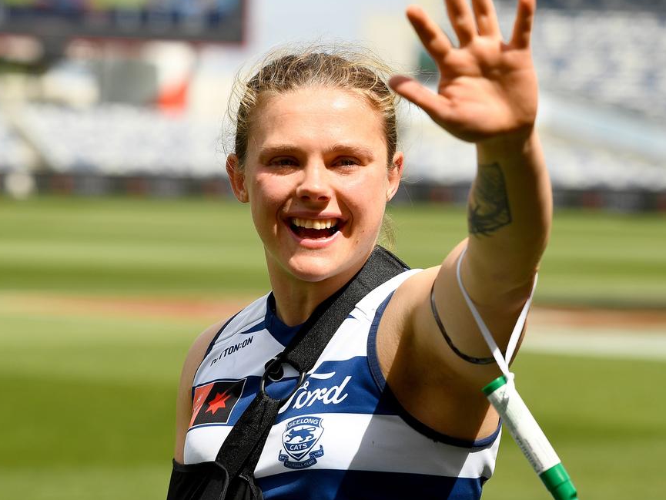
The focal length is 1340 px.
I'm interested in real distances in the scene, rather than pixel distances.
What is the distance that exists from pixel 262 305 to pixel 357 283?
412 mm

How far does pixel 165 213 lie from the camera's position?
3805cm

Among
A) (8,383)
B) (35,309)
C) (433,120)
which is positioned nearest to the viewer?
(433,120)

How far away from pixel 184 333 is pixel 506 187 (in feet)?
36.0

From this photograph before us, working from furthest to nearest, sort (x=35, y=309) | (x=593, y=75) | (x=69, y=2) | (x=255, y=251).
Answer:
(x=593, y=75)
(x=69, y=2)
(x=255, y=251)
(x=35, y=309)

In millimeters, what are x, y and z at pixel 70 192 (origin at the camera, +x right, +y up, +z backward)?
(-8723, 1919, -44660)

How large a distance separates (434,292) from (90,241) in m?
24.1

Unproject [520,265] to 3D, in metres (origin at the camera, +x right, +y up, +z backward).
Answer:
(0.33, -0.03, -2.35)

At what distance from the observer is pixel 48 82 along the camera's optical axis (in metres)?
78.9

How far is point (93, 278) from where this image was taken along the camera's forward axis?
1893 cm

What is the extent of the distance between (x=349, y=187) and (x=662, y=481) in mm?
4886

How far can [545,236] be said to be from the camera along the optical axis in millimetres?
2373

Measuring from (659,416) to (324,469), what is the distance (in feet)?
22.1

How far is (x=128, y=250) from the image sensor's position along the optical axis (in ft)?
78.7

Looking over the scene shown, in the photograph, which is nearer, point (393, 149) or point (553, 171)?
point (393, 149)

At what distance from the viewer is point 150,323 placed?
13.8m

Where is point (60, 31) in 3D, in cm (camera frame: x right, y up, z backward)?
(-983, 789, -4846)

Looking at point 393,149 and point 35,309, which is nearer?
point 393,149

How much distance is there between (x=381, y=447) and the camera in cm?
262

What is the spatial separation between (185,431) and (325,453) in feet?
2.14

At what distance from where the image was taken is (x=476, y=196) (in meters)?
2.40

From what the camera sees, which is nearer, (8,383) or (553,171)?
(8,383)

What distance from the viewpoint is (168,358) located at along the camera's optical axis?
37.4 feet
